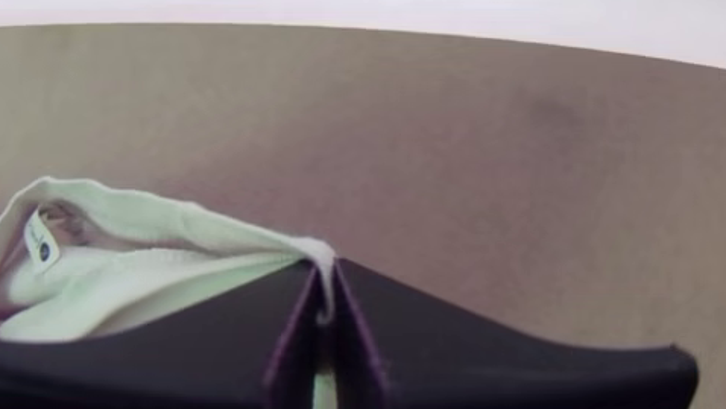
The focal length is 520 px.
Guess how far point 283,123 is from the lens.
10.1 inches
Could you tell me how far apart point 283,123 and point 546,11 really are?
6.3 inches
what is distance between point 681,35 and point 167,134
11.9 inches
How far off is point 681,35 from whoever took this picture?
10.3 inches
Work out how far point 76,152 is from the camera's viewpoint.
10.2 inches
